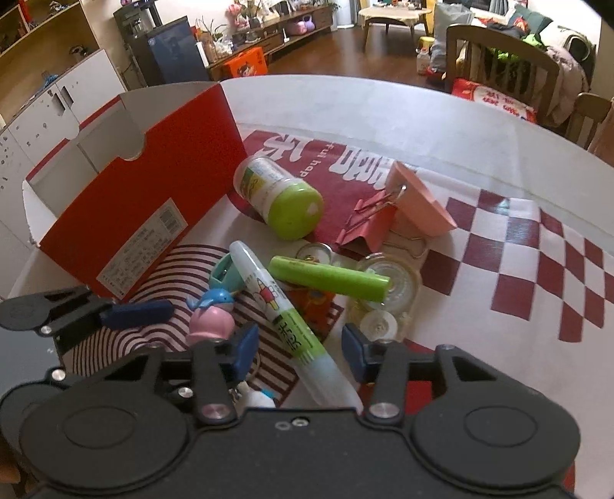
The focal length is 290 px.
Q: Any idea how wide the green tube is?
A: 1.7 cm.
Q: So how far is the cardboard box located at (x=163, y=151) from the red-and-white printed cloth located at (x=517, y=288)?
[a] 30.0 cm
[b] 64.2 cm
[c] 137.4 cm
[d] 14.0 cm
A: a
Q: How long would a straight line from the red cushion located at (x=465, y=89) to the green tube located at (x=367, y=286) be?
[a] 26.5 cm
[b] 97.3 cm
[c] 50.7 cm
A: b
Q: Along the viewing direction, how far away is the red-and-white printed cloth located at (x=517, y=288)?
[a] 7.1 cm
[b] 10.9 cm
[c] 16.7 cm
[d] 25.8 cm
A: c
